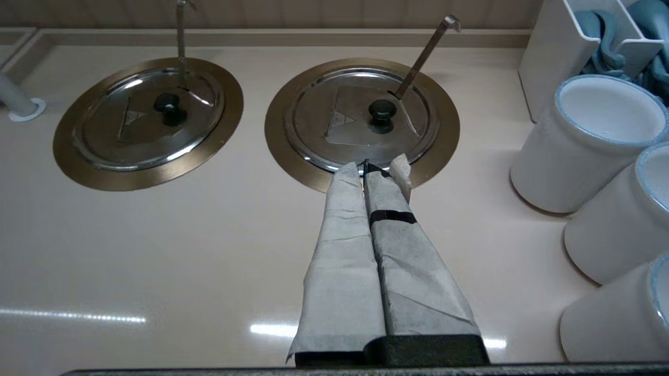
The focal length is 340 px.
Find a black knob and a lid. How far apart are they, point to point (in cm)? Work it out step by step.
Black knob: at (165, 105), depth ≈ 51.1 cm
Lid: at (147, 115), depth ≈ 52.9 cm
Difference in the image plane ≈ 4.0 cm
Depth difference = 52.9 − 51.1 = 1.8 cm
Distance = √(difference in the image plane² + depth difference²) = √(4.0² + 1.8²) = 4.4 cm
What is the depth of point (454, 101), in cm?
54.8
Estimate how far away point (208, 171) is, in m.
0.463
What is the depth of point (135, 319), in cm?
35.6
